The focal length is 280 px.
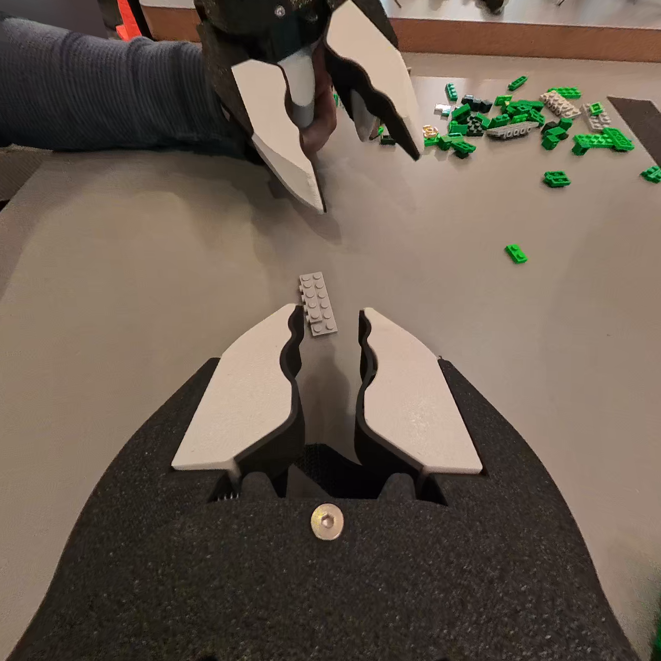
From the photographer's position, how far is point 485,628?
39 mm

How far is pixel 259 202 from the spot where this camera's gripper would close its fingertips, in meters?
0.144

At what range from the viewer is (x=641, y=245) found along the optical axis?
21.6cm

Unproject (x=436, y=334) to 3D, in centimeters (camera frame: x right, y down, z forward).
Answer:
(6.8, 0.2, 17.8)

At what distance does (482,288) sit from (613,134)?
0.255 meters

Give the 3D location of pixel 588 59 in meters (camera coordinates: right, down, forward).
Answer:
(0.338, -0.355, 0.364)

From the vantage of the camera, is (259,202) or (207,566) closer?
(207,566)

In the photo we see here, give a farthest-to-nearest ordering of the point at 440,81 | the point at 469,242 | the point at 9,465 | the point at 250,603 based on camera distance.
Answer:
the point at 440,81
the point at 469,242
the point at 9,465
the point at 250,603

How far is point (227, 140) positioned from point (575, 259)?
31.1cm

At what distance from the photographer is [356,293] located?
0.629ft

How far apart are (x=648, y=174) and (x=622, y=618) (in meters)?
0.338

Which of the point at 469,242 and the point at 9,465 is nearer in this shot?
the point at 9,465

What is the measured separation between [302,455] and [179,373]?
0.087 m

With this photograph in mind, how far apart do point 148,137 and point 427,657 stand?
346mm

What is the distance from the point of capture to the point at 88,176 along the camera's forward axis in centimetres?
24.3

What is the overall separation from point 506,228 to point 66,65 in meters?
0.360

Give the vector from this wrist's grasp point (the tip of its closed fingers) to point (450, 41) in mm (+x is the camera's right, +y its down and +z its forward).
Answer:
(154, -361, 213)

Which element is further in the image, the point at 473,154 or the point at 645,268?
the point at 473,154

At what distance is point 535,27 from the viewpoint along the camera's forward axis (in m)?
0.341

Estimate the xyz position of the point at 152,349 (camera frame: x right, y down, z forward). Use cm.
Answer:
(-10.9, 1.2, 17.0)

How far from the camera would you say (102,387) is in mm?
159

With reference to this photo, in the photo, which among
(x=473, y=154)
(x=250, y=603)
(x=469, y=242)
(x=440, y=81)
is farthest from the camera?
(x=440, y=81)

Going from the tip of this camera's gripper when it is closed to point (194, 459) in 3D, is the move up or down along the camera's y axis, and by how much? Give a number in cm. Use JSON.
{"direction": "down", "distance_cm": 3.9}

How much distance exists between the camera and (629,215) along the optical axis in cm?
23.1

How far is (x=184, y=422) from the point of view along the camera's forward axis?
7.1cm

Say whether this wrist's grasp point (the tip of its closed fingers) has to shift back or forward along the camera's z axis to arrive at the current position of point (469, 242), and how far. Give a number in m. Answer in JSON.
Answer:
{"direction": "forward", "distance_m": 0.072}

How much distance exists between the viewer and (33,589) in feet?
0.389
